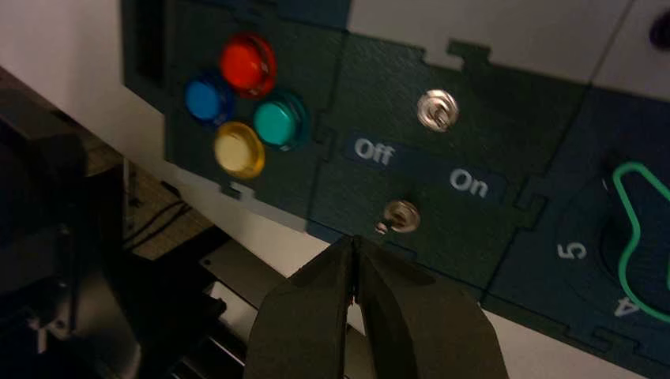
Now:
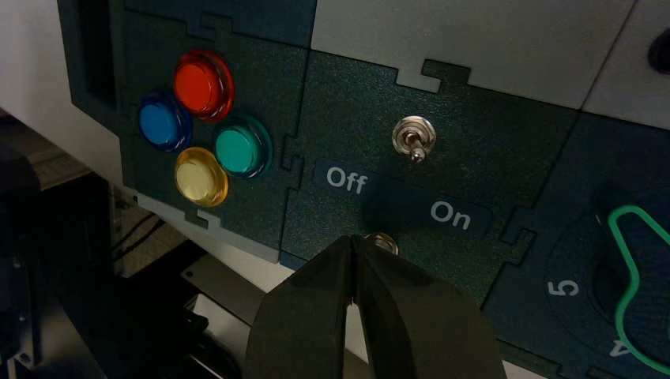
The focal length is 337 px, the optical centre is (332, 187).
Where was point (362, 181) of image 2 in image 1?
[388, 153]
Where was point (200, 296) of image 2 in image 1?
[217, 283]
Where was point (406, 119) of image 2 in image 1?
[431, 94]
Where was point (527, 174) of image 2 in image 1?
[540, 143]
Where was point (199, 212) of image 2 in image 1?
[234, 184]
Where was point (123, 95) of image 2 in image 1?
[171, 75]
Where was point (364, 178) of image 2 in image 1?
[390, 149]
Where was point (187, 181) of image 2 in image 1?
[226, 154]
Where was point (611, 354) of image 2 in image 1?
[616, 313]
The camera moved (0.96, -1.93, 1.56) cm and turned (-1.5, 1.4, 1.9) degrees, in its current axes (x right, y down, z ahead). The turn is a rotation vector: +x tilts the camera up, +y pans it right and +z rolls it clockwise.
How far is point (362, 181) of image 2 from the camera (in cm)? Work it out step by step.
Match in image 1: (388, 153)
Lens distortion: small
Without the rotation = (388, 153) rotated by (1.5, -1.4, -1.9) degrees = (378, 143)
Disparity in y = 143 − 181 = -38 px
Pixels from centre = 143 − 187 = -44 px
Depth = (focal length × move down − pixels from centre × move ahead) / disparity = (337 × (-1.93) − (-44) × 1.56) / (-38) = (-650.41 − (-68.64)) / (-38) = -581.77 / (-38) = 15.3 cm
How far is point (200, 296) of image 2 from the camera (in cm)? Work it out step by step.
Match in image 1: (217, 283)
Lens distortion: small
Without the rotation = (217, 283) rotated by (1.5, -1.4, -1.9) degrees = (212, 278)
Disparity in y = 278 − 296 = -18 px
Pixels from centre = 278 − 187 = 91 px
Depth = (focal length × move down − pixels from centre × move ahead) / disparity = (337 × (-1.93) − 91 × 1.56) / (-18) = (-650.41 − 141.96) / (-18) = -792.37 / (-18) = 44.0 cm
